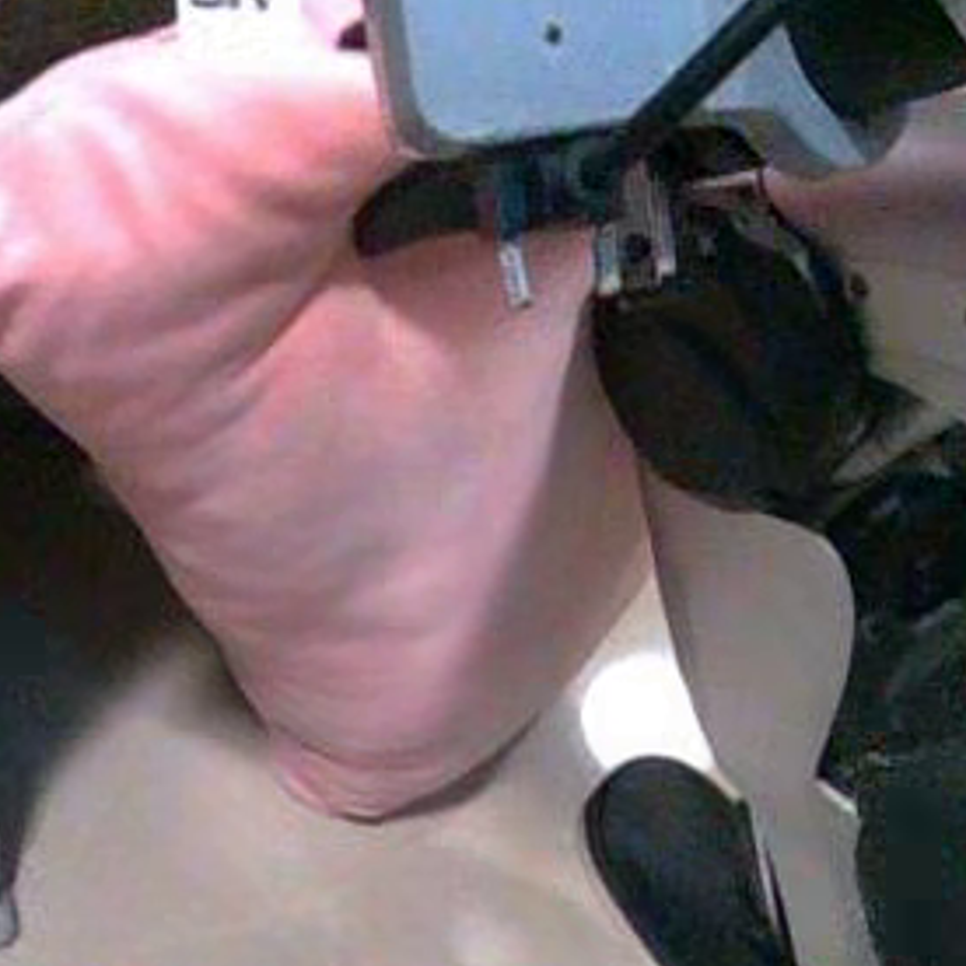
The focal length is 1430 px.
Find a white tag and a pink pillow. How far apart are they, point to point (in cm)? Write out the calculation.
White tag: at (250, 8), depth ≈ 31.9 cm
Pink pillow: at (376, 467), depth ≈ 41.9 cm
Offset in the image plane ≈ 9.5 cm
Depth offset = 41.9 − 31.9 = 10.0 cm
Total distance = √(offset in the image plane² + depth offset²) = √(9.5² + 10.0²) = 13.8 cm
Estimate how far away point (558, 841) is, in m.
0.700
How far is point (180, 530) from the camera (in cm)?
45.4
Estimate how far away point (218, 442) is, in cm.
40.4
